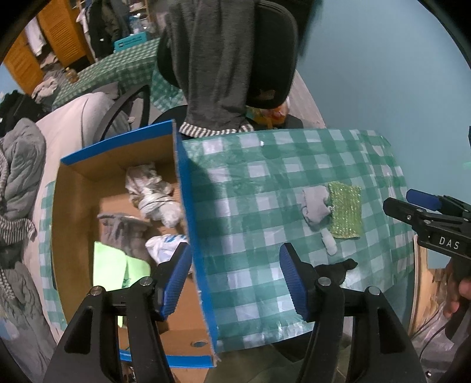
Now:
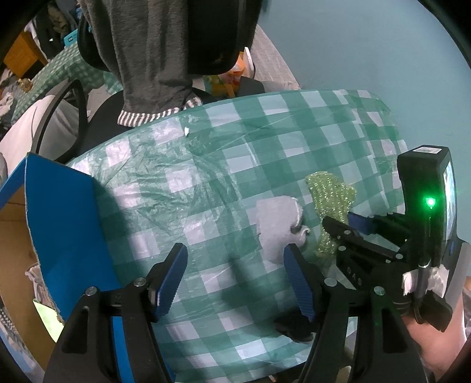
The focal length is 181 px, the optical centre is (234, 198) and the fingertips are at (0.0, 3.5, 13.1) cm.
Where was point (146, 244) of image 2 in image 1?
[229, 207]
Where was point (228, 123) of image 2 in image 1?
[286, 143]
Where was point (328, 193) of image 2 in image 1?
[341, 195]
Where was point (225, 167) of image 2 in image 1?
[284, 168]
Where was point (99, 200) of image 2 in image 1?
[193, 174]
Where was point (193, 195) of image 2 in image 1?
[264, 181]
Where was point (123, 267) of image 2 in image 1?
[208, 221]
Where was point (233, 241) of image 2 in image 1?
[286, 211]
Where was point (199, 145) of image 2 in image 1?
[269, 153]
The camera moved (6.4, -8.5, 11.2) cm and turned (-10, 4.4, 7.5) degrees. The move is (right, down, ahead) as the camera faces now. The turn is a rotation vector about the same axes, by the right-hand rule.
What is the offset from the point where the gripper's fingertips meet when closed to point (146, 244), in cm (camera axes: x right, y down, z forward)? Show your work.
Match in image 1: (229, 207)
Lens distortion: too large to triangulate
Estimated depth ≈ 17.9 cm
Right of the camera ≈ -9.7 cm
Down from the camera ≈ 5.1 cm
From the fingertips = (right, down, depth) − fingertips = (-9.7, 5.1, 17.9) − (0.0, 3.5, 13.1) = (-9.7, 1.6, 4.8) cm
Between the fingers? no
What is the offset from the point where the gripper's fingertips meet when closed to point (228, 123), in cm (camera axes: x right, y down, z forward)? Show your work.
Match in image 1: (286, 143)
Lens distortion: too large to triangulate
Estimated depth ≈ 20.2 cm
Right of the camera ≈ -0.7 cm
Down from the camera ≈ -9.0 cm
From the fingertips = (right, down, depth) − fingertips = (-0.7, -9.0, 20.2) − (0.0, 3.5, 13.1) = (-0.7, -12.5, 7.1) cm
Between the fingers? no
